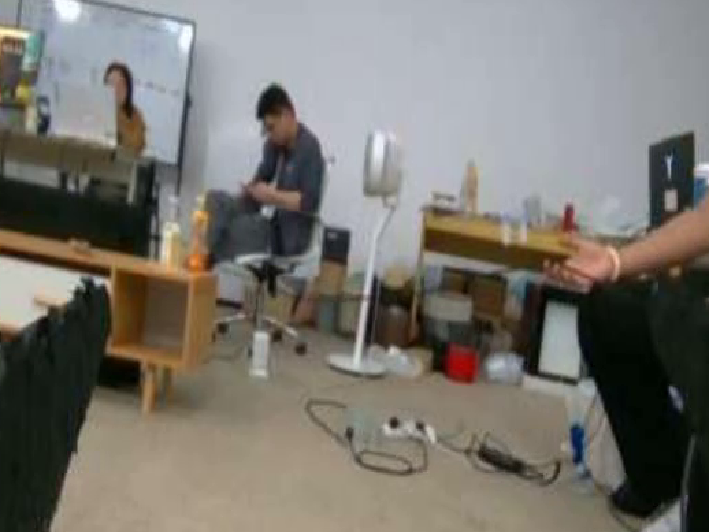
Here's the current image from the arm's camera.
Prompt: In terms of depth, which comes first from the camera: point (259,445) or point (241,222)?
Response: Point (259,445)

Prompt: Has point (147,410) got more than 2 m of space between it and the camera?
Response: Yep

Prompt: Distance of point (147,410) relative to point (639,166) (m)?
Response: Around 4.19 m

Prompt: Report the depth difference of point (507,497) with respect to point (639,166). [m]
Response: Around -2.96 m

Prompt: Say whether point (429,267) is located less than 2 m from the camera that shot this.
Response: Nope

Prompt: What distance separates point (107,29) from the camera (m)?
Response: Around 5.39 m

